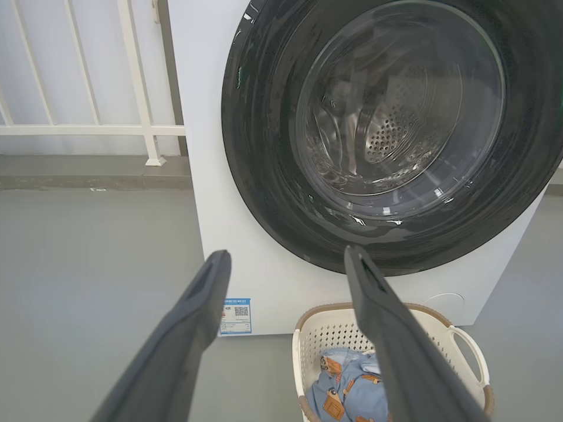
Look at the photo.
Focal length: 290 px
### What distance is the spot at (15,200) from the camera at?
About 1.127 meters

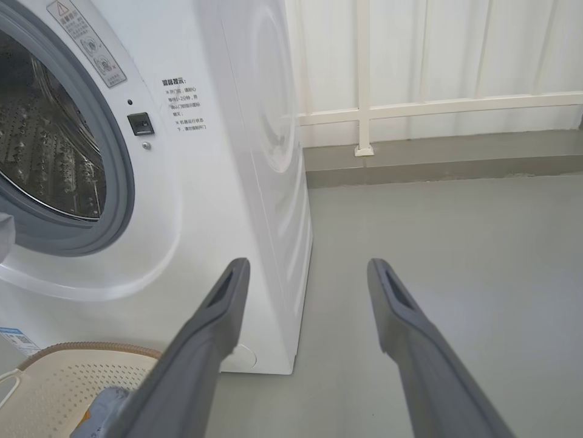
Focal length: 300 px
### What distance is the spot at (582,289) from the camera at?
About 0.573 meters

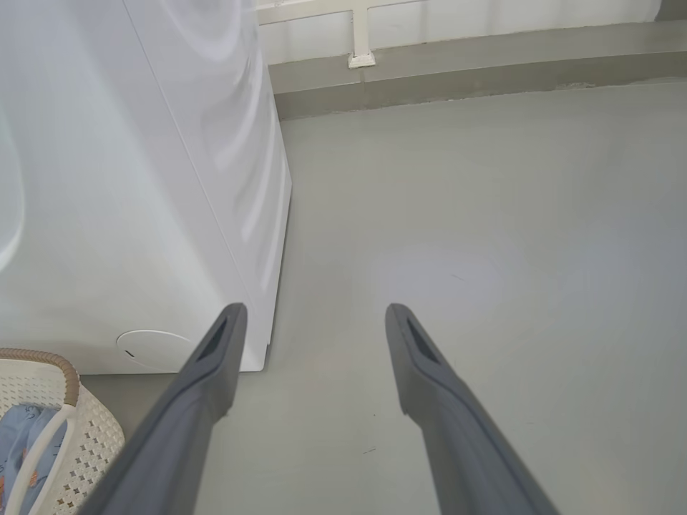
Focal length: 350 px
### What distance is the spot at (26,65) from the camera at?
About 0.156 meters

